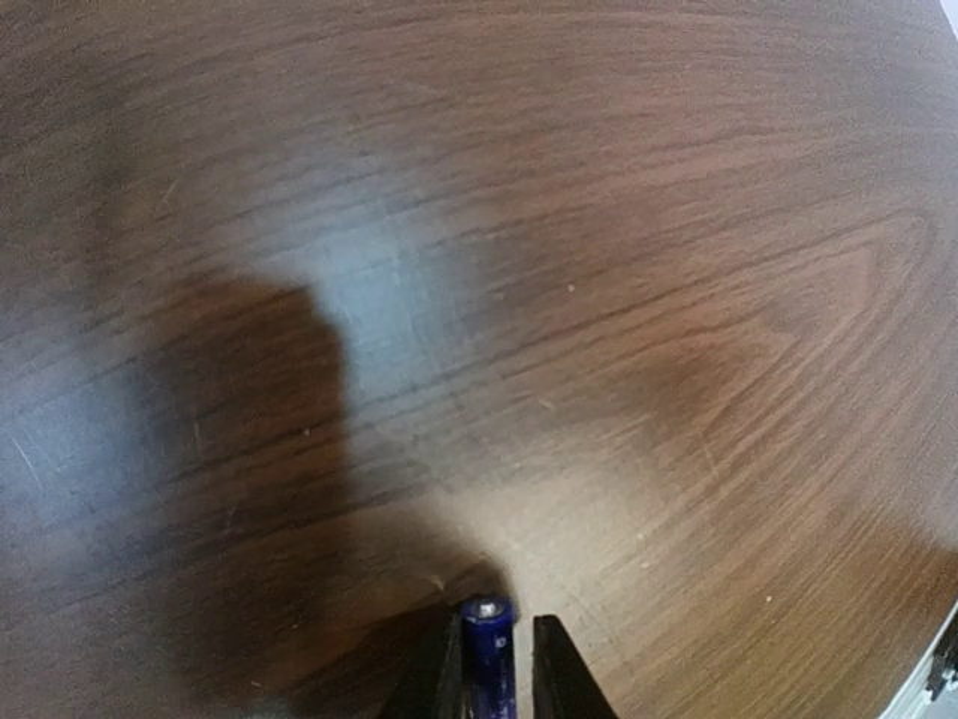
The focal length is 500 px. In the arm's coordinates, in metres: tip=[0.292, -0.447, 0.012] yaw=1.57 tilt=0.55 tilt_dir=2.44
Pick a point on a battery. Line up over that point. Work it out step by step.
Battery: pixel (487, 614)
Spot straight below the gripper: (497, 636)
Offset right in the image ≈ -0.003 m
Offset up in the image ≈ 0.005 m
Image right, in the arm's axes = (cos(yaw), sin(yaw)) = (cos(1.57), sin(1.57)) = (0.001, 1.000)
Image up, in the arm's axes = (-sin(yaw), cos(yaw)) = (-1.000, 0.001)
Move = offset right × image right + offset up × image up = -0.003 × (0.001, 1.000) + 0.005 × (-1.000, 0.001) = (-0.005, -0.003) m
Goal = tip + move = (0.292, -0.447) + (-0.005, -0.003) = (0.287, -0.450) m
Length of the move = √((-0.005)² + (-0.003)²) = 0.006 m
Already lined up (within 0.02 m)? 0.006 < 0.02, so yes
